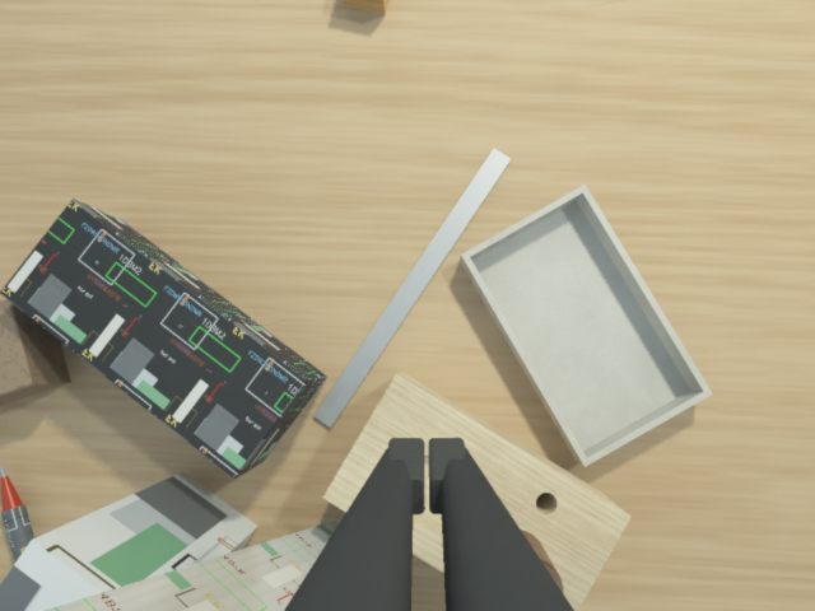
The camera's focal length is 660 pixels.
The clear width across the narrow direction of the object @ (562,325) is 67 mm.
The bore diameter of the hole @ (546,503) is 9 mm.
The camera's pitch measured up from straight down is 5 degrees.
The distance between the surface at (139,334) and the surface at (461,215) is 175 mm.
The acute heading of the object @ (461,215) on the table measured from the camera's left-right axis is 56 degrees.
